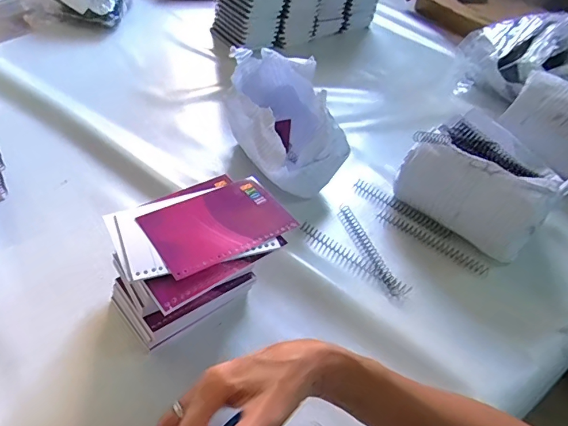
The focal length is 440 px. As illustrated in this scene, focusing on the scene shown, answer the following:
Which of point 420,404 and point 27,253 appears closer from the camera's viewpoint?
point 420,404

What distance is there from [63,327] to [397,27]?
1.140m

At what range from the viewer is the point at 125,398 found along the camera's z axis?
407 mm

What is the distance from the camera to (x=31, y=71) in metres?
0.791

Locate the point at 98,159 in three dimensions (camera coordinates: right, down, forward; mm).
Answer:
(-273, -79, 617)

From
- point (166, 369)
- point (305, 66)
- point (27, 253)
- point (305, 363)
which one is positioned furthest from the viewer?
point (305, 66)

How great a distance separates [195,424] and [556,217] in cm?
59.8

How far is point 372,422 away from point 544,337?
0.986 feet

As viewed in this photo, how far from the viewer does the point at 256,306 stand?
1.621 feet

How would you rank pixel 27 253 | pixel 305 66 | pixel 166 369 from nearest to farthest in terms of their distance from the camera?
pixel 166 369
pixel 27 253
pixel 305 66

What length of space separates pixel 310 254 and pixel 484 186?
0.743 ft

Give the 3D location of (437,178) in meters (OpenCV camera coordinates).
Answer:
(0.195, -0.045, 0.608)

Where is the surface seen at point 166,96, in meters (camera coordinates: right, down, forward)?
(-0.215, -0.210, 0.777)

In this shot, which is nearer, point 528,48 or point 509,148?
point 509,148

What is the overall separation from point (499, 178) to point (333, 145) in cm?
19.8

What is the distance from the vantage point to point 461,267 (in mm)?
602

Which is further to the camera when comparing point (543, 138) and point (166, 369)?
point (543, 138)

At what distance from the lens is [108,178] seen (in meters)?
0.594

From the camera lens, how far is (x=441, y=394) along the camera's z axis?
14.24 inches

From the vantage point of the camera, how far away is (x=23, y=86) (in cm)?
72.1

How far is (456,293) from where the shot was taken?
0.566 meters

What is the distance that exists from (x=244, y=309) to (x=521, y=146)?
483 millimetres

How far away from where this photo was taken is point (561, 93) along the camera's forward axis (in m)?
0.770
